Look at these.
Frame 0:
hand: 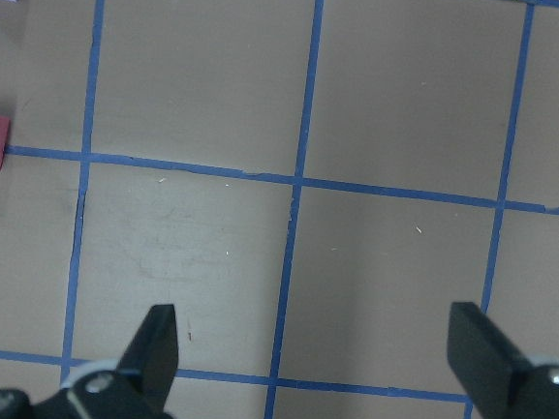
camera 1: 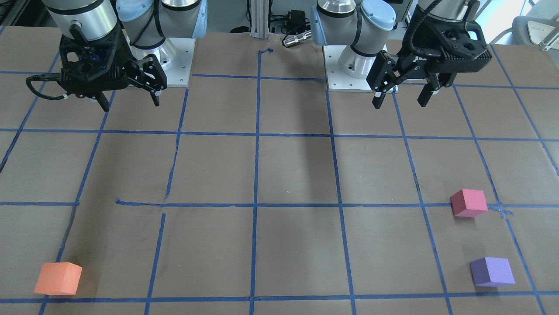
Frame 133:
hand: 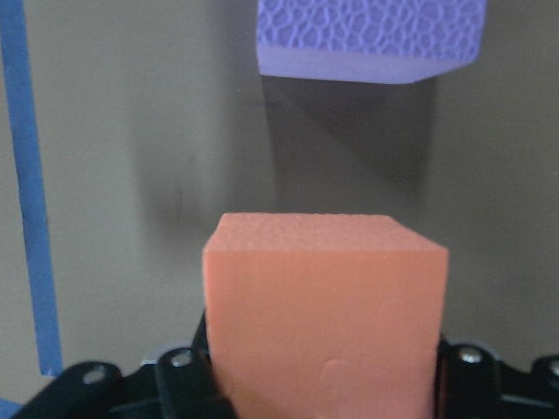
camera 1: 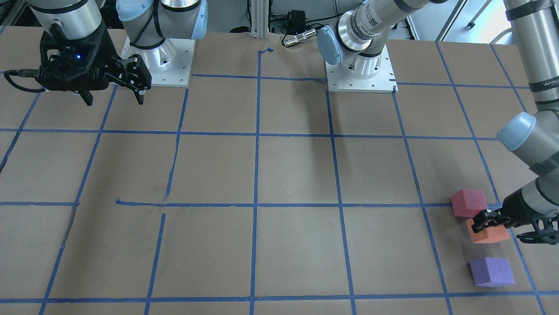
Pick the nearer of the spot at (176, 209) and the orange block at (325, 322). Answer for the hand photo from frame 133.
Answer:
the orange block at (325, 322)
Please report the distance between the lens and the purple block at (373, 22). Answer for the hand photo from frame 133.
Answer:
115 mm
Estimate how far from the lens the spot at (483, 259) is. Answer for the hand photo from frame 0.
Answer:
535 mm
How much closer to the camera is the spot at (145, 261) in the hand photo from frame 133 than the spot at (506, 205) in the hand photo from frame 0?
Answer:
338 mm
